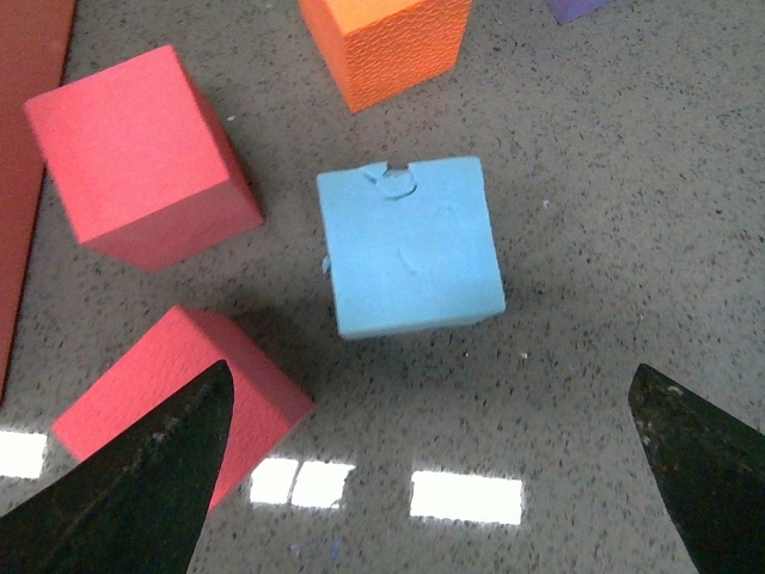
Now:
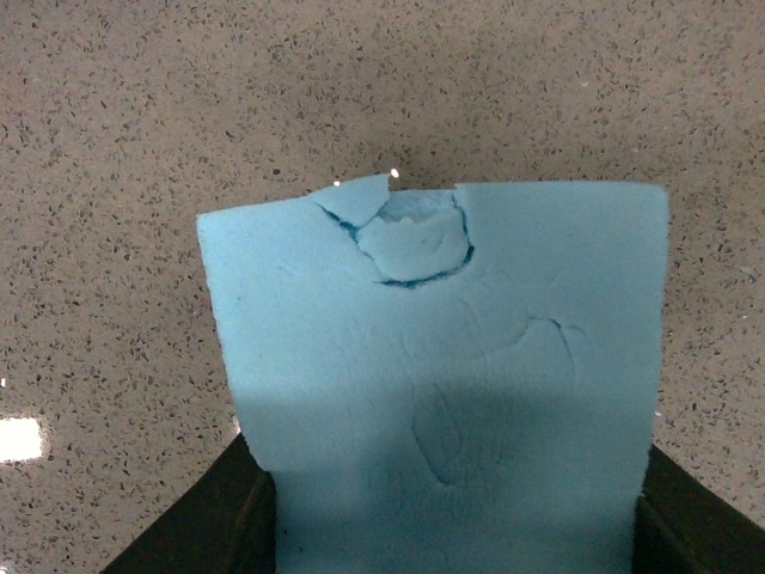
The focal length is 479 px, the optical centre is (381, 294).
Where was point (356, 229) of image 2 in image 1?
moved
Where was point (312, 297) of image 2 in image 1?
moved
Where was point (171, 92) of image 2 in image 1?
[639, 136]
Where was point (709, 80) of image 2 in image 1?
out of view
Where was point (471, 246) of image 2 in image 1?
moved
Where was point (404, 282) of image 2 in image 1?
moved
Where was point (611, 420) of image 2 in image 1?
moved
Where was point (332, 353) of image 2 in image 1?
moved
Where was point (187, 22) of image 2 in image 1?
[652, 86]
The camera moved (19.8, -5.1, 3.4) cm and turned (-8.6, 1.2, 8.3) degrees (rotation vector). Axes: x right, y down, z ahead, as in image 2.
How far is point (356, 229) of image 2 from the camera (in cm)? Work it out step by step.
Same point in image 1: it moved, so can't triangulate
Estimated depth ~ 6.5 cm
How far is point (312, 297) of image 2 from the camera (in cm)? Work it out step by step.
Same point in image 1: it moved, so can't triangulate
Estimated depth ~ 6.5 cm
